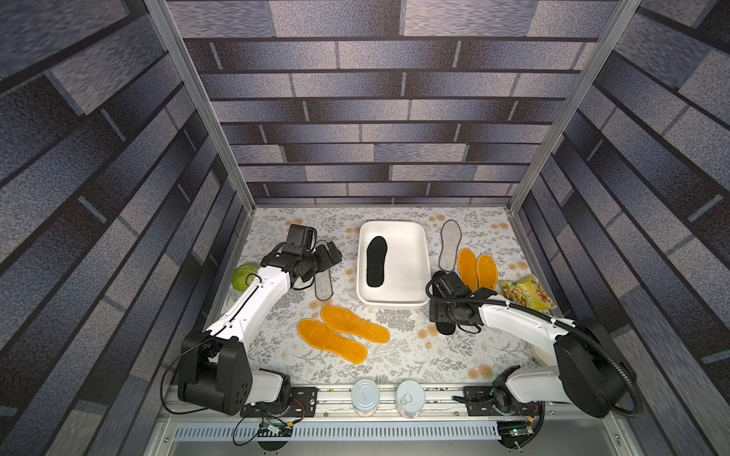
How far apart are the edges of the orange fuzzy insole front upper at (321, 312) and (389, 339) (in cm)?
23.8
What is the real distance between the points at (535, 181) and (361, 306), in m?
0.865
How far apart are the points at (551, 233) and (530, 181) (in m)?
0.241
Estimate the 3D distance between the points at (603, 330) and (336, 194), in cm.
100.1
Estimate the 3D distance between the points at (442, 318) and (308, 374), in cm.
42.4
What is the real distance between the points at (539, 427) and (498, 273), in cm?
46.7
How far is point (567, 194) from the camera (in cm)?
94.1
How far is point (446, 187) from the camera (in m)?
1.213
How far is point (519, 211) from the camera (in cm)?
126.6
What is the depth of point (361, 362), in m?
0.821
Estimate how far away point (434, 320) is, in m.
0.828
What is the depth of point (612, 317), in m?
0.767
